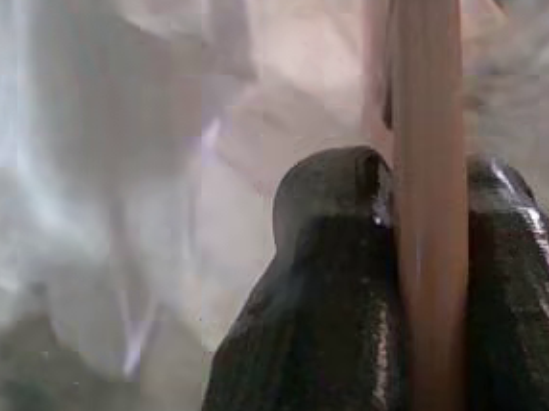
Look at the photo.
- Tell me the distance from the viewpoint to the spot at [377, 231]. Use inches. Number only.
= 2.7
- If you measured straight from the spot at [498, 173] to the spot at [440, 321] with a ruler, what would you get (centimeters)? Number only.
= 2.0
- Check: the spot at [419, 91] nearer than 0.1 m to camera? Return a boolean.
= True
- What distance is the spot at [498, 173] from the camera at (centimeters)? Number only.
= 7.7
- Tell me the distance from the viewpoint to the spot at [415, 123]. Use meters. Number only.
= 0.067
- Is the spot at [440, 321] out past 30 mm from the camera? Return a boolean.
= True
